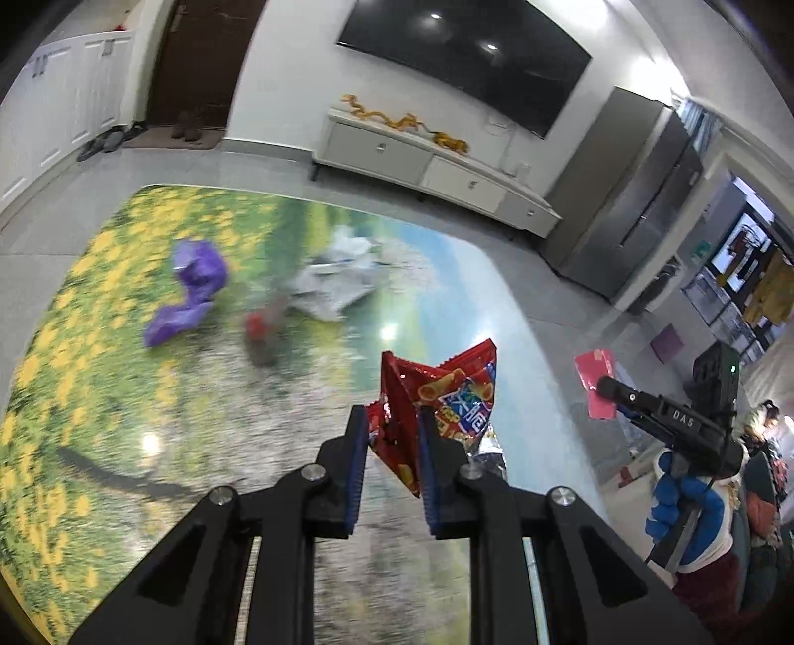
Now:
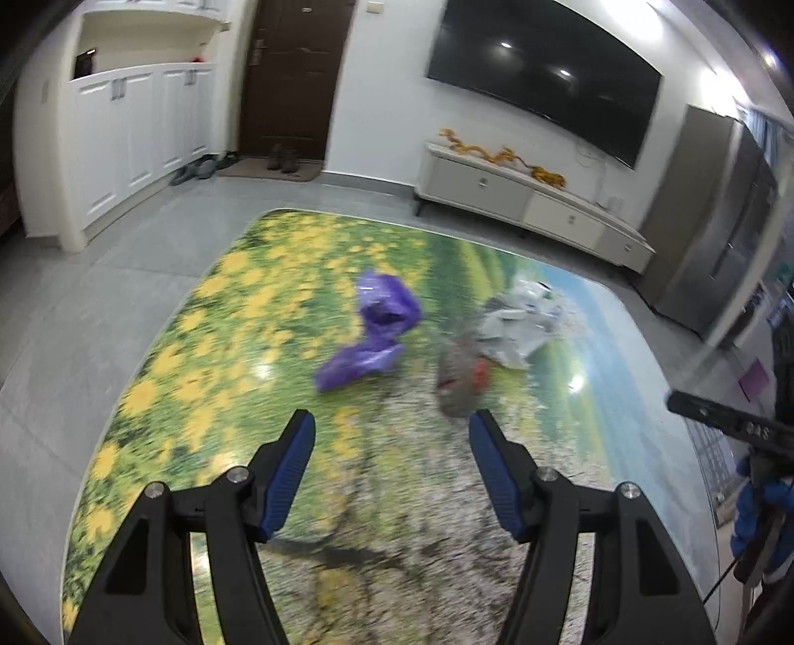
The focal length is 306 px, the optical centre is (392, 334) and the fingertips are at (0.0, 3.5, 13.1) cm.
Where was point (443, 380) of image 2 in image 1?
[249, 332]
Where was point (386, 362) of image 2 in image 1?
[193, 318]
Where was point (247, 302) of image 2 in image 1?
[107, 277]
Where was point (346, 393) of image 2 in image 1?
[170, 348]
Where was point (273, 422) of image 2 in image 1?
[114, 378]
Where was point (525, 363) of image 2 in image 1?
[338, 315]
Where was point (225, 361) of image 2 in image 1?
[85, 331]
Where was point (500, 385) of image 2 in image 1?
[314, 337]
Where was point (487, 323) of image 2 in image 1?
[301, 278]
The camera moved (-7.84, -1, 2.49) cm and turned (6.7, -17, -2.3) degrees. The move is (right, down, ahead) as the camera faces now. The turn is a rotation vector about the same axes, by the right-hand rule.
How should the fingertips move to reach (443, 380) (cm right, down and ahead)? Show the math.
In image 1: (249, 332)
Lens distortion: too large to triangulate
Estimated depth ≈ 21.4 cm
Right of the camera = (x − centre x) × depth / focal length = (443 − 392) × 21.4 / 306 = 3.6 cm
Down from the camera = (y − centre y) × depth / focal length = (380 − 334) × 21.4 / 306 = 3.2 cm
Offset = (right, down, depth) − fingertips = (3.6, 3.2, 21.4) − (0.0, 3.5, 13.1) = (3.6, -0.3, 8.3) cm
Between the fingers? no
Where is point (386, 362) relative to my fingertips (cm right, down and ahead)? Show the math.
In image 1: (193, 318)
Lens distortion: too large to triangulate
Estimated depth ≈ 19.6 cm
Right of the camera = (x − centre x) × depth / focal length = (386 − 392) × 19.6 / 306 = -0.4 cm
Down from the camera = (y − centre y) × depth / focal length = (362 − 334) × 19.6 / 306 = 1.8 cm
Offset = (right, down, depth) − fingertips = (-0.4, 1.8, 19.6) − (0.0, 3.5, 13.1) = (-0.4, -1.7, 6.5) cm
Between the fingers? no
